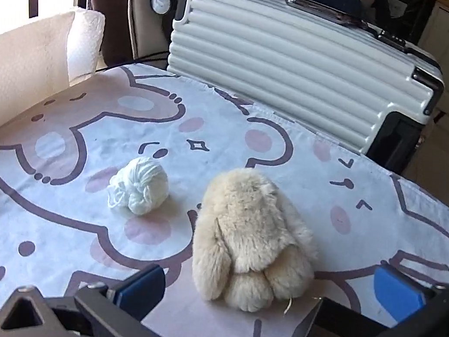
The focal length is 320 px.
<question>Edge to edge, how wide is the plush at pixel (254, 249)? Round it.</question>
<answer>12 centimeters</answer>
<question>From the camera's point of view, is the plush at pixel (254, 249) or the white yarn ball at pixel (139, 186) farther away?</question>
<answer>the white yarn ball</answer>
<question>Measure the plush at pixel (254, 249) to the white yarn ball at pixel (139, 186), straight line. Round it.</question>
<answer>14 centimeters</answer>
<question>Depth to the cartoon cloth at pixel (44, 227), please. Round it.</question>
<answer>29 centimeters</answer>
